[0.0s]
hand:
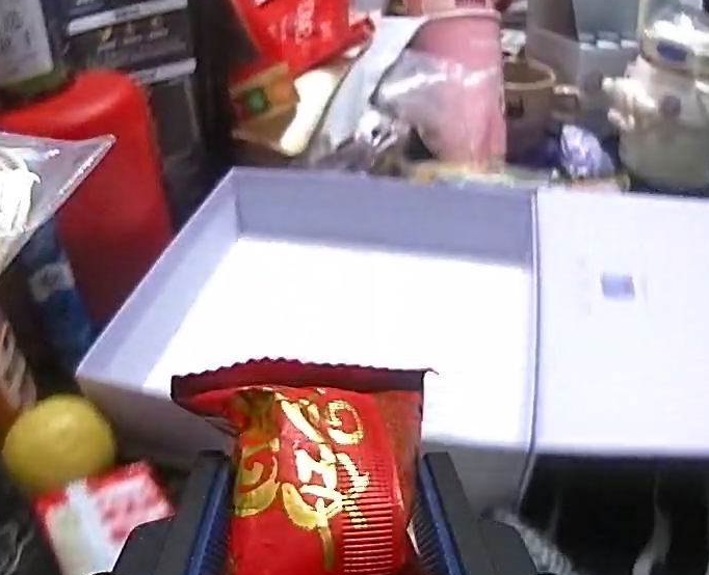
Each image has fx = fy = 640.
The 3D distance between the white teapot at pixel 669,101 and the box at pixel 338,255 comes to 307 millimetres.
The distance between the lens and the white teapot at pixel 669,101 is 474 millimetres.
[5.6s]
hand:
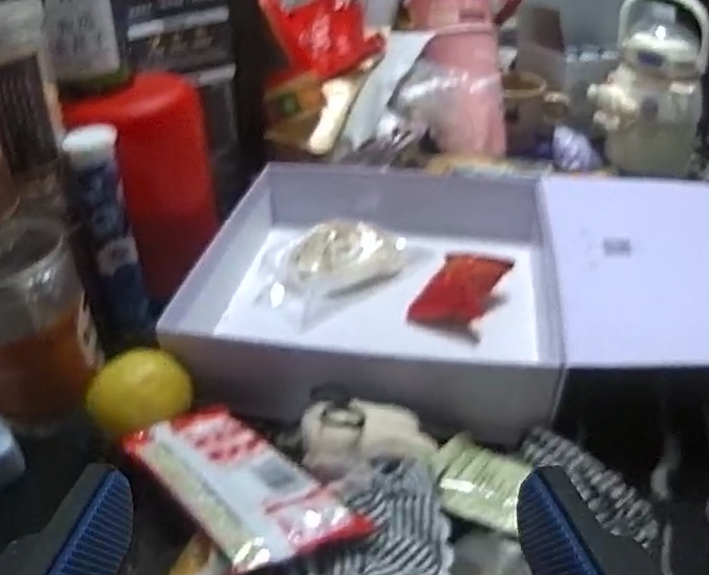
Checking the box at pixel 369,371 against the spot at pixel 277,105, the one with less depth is the box at pixel 369,371.
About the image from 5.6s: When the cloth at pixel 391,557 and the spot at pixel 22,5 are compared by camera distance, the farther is the spot at pixel 22,5.
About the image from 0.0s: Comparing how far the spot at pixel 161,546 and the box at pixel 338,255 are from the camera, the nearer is the spot at pixel 161,546.
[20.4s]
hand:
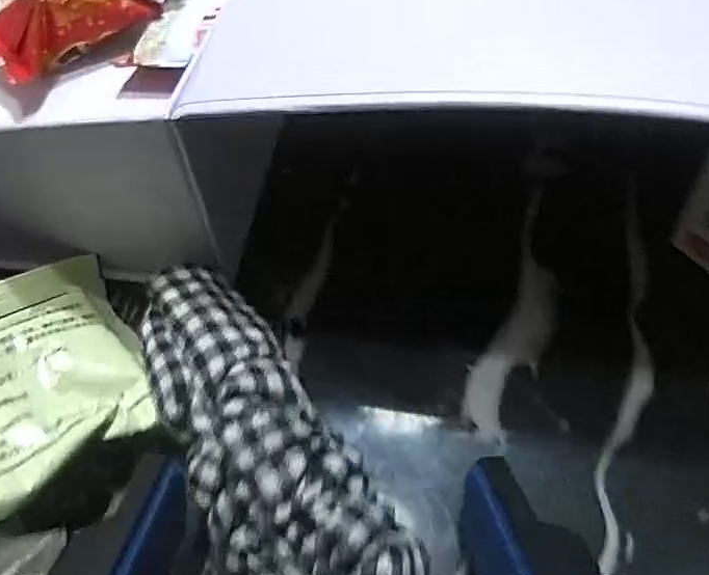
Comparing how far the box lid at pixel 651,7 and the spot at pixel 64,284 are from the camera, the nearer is the box lid at pixel 651,7.
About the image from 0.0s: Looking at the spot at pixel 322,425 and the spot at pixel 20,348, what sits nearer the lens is the spot at pixel 322,425.
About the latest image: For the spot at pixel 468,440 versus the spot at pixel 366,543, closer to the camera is the spot at pixel 366,543.
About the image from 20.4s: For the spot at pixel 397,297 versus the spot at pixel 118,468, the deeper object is the spot at pixel 397,297.
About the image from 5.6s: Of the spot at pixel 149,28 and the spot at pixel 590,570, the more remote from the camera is the spot at pixel 149,28.
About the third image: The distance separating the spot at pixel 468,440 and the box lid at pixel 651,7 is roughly 103 millimetres.
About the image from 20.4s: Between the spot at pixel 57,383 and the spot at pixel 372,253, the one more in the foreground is the spot at pixel 57,383.
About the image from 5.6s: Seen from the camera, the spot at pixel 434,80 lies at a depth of 490 millimetres.
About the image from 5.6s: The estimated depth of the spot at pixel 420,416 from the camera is 343 millimetres.
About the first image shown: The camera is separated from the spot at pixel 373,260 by 455 millimetres.
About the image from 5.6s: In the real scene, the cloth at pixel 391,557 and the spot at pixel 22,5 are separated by 341 millimetres, point to point.
